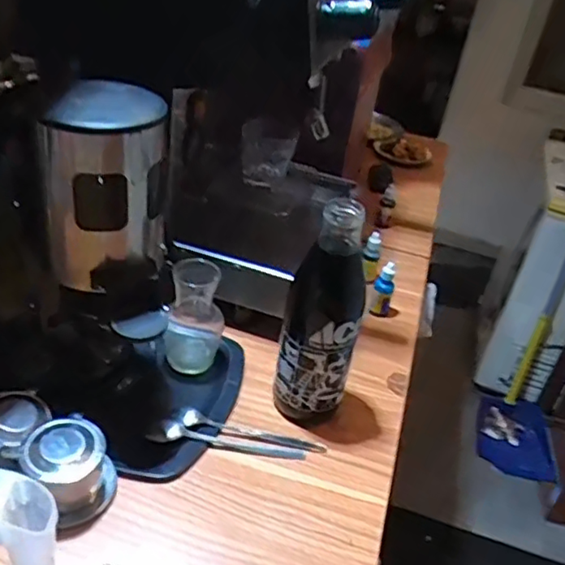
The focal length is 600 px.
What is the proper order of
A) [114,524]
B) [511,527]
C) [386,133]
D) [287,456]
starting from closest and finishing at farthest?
1. [114,524]
2. [287,456]
3. [386,133]
4. [511,527]

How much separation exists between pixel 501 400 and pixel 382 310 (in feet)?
4.525

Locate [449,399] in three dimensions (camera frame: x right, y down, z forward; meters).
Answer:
(0.519, 0.365, 1.875)

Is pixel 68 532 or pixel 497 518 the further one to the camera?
pixel 497 518

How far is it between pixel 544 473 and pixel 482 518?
336mm

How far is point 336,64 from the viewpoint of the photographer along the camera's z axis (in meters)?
0.908

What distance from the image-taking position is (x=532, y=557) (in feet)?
5.429

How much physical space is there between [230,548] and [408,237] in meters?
0.677

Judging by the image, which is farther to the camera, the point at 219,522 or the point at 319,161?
the point at 319,161

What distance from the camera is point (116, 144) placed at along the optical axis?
51.2cm

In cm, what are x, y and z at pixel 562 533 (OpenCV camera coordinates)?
(79.6, 71.3, 171.2)

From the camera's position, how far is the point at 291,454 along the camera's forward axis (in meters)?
0.655

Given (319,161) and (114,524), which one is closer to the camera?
(114,524)

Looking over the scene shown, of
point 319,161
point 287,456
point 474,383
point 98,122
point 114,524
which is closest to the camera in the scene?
point 98,122

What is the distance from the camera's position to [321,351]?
63.3 centimetres

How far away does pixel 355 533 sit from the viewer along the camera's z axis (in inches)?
23.09

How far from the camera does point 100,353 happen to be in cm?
70.3

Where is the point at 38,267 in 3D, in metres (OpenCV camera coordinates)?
(-0.254, -0.016, 0.629)

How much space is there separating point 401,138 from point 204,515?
1082 mm

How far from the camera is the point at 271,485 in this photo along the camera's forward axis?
619mm

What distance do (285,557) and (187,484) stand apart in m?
0.120

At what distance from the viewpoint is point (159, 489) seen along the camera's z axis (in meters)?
0.597

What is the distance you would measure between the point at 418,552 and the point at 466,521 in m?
0.182
